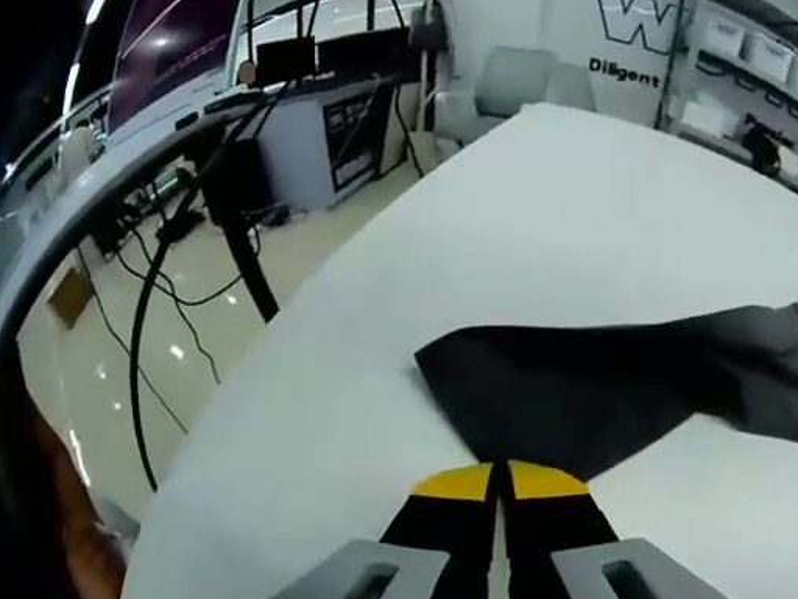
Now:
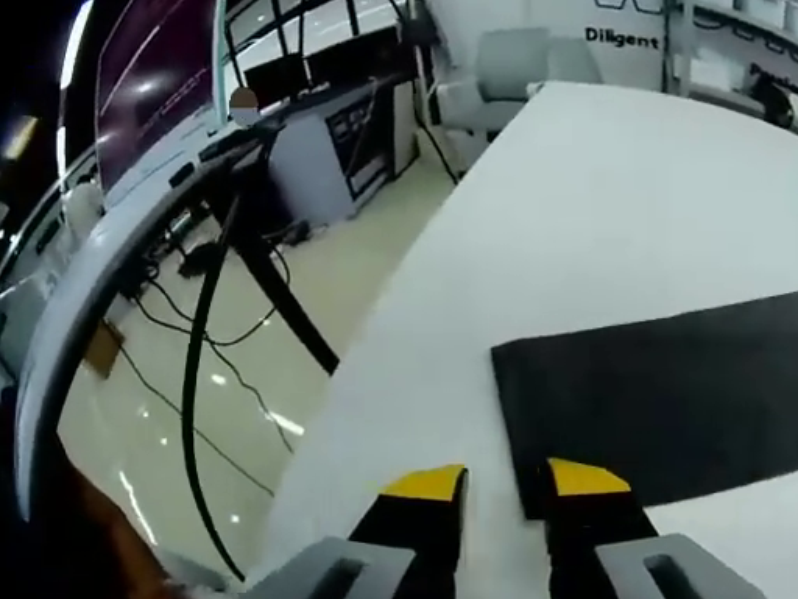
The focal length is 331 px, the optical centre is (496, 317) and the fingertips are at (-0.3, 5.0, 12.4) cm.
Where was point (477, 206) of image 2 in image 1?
[441, 199]
